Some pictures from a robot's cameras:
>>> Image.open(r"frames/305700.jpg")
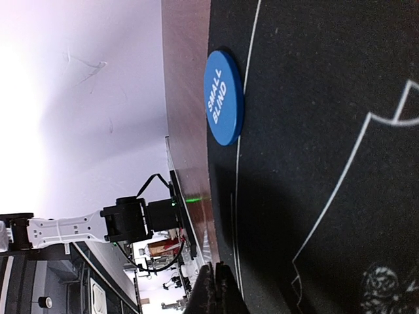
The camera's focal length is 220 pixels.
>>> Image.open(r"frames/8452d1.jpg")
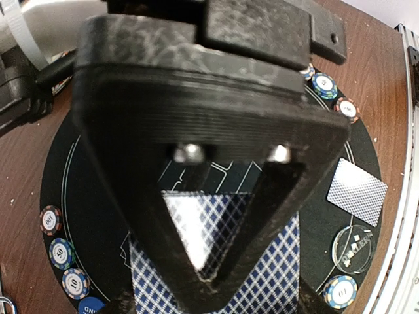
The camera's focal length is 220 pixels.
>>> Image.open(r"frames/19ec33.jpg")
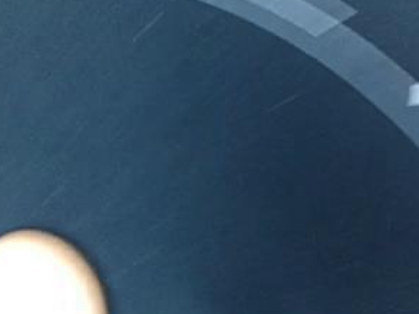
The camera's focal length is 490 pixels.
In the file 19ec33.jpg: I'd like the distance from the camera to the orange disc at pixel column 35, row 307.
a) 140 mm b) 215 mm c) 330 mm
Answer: a)
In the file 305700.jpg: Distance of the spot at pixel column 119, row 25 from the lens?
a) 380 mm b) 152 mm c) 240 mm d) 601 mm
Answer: a)
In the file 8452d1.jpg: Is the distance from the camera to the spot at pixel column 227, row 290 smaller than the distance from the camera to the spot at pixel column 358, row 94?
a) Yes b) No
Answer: a)
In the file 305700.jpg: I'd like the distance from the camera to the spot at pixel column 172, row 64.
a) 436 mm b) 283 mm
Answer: b)
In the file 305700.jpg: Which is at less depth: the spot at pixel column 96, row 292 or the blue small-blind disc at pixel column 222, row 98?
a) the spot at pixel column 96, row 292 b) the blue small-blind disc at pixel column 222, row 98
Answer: b)
